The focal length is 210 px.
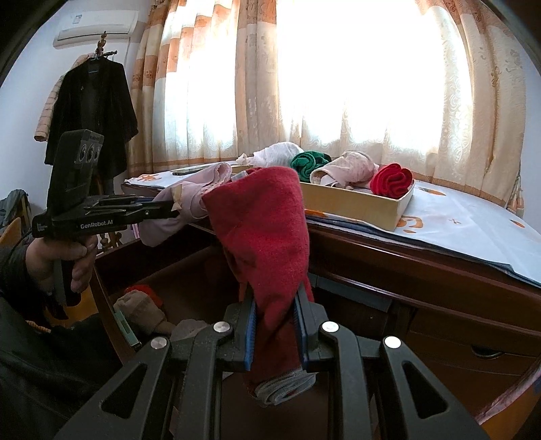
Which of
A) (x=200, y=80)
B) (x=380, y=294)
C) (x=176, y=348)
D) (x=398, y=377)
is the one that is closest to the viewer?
(x=398, y=377)

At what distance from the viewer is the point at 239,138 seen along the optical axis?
35.55 inches

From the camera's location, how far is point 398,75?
1.420 feet

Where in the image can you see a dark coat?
(91, 112)

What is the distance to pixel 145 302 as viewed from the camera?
21.8 centimetres

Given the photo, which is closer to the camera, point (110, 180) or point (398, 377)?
point (398, 377)

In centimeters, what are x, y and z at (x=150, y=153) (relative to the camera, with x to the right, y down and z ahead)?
(-96.2, -62.3, 135.2)

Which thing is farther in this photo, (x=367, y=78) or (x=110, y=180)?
(x=110, y=180)

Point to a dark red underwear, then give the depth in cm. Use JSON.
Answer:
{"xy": [260, 230], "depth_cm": 11.0}

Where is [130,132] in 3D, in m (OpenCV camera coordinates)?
(-0.898, -0.637, 0.975)

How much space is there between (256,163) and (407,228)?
10.78 inches

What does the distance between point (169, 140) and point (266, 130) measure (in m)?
0.770

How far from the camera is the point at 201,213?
0.205 meters

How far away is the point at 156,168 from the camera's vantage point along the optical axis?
1.368m

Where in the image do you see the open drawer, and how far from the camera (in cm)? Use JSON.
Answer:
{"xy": [189, 284], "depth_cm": 33.8}

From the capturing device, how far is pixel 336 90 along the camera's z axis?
1.889 ft

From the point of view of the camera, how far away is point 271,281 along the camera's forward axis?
3.95 inches

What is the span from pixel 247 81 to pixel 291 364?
38.25 inches

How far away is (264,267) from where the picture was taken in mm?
102

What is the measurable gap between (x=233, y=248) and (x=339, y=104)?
2.331 ft
